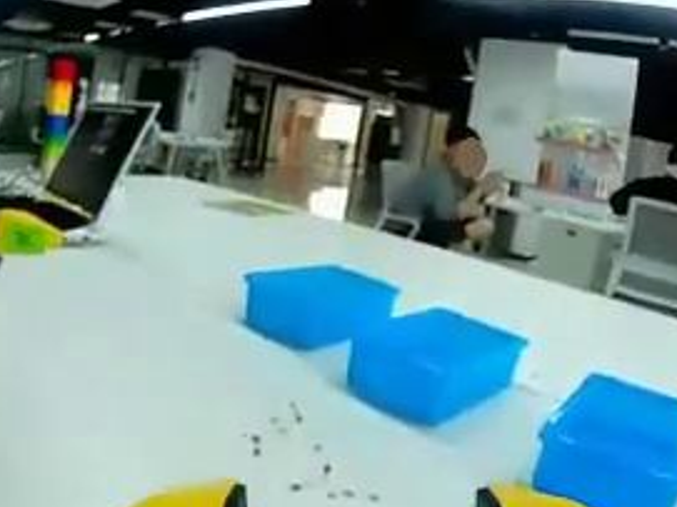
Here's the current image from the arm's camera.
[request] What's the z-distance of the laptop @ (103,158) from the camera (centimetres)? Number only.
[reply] 88.2
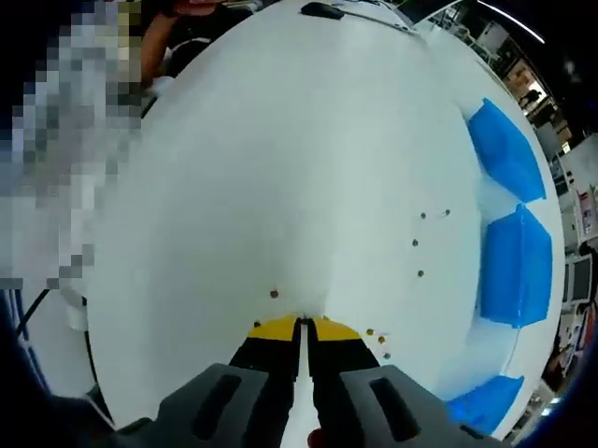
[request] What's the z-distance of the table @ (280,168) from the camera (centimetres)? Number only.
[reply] 14.7
